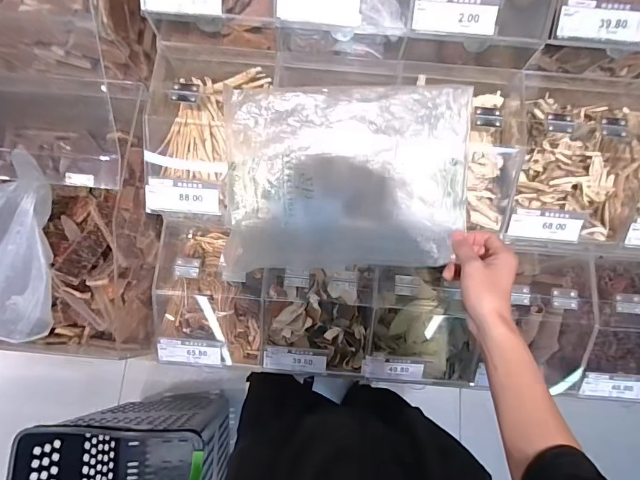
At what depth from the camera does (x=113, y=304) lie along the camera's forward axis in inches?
25.22

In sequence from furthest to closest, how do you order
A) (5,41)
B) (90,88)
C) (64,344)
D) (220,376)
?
(220,376)
(64,344)
(90,88)
(5,41)

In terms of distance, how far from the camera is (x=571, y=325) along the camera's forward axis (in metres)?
0.656

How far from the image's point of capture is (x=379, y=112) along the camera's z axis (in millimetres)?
483

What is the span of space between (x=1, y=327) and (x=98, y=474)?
2.517 ft

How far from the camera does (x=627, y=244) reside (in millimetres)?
535

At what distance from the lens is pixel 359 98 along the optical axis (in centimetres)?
48.4

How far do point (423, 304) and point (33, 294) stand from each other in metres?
0.595

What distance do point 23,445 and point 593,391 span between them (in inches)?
44.10

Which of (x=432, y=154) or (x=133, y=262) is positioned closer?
(x=432, y=154)

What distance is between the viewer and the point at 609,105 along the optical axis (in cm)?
56.7

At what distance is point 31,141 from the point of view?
0.675m

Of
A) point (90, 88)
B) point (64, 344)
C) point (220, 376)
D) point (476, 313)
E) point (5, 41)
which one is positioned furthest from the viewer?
point (220, 376)

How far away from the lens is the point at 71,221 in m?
0.650

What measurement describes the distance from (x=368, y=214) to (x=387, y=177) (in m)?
0.057

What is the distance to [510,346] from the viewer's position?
401mm

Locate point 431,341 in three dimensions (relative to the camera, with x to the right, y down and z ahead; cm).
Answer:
(18.2, 16.5, 61.1)

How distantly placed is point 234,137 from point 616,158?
0.556m

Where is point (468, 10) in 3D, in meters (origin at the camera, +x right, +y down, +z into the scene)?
(0.179, -0.278, 0.453)

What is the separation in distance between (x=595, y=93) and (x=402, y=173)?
0.342 meters

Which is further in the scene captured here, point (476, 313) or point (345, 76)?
point (345, 76)

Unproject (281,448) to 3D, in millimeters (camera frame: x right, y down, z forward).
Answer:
(-51, 279, 501)
